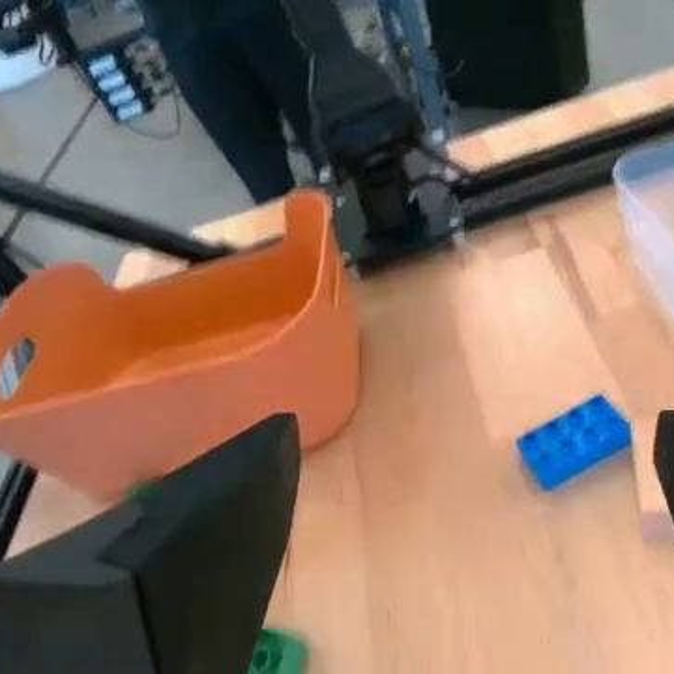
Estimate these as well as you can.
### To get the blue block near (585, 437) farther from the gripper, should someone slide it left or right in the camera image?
Right.

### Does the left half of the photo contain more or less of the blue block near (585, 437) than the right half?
Less.

